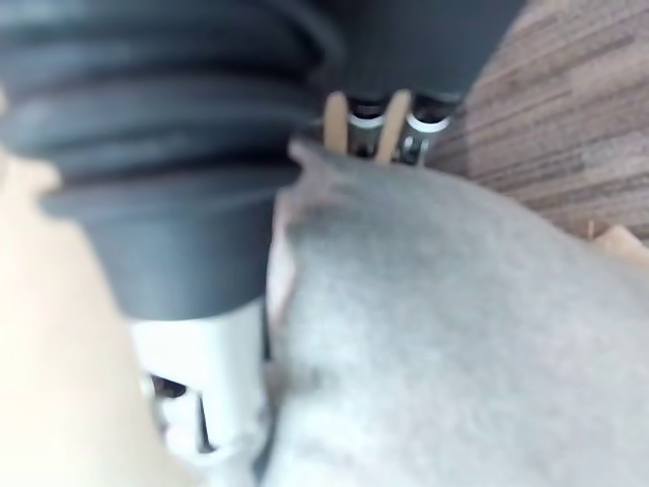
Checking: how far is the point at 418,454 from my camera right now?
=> 79 millimeters
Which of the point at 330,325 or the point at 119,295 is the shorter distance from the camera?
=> the point at 119,295
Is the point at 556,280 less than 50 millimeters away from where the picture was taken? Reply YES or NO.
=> NO
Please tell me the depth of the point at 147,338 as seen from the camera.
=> 70 millimeters
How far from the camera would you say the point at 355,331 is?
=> 94 millimeters
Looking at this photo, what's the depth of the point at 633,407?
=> 90 millimeters
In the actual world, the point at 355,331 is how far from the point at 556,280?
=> 80 millimeters
